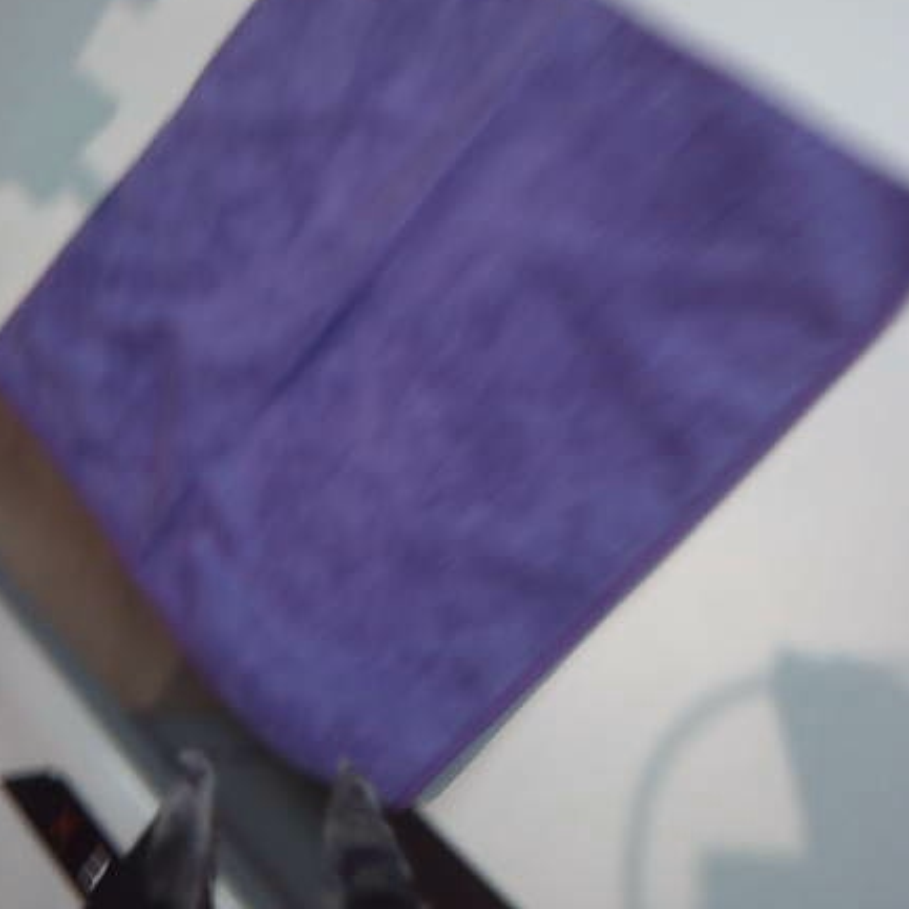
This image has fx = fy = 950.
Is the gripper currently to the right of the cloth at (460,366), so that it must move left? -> nope
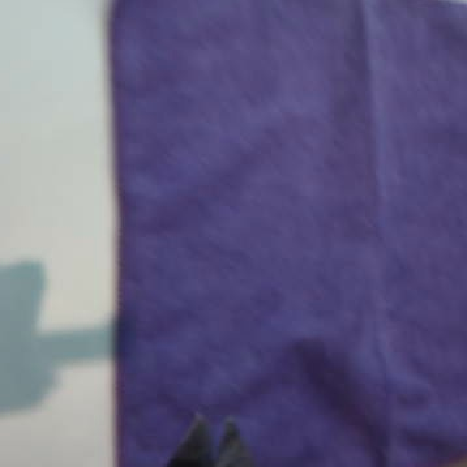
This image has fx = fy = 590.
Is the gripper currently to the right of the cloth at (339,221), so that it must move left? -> nope
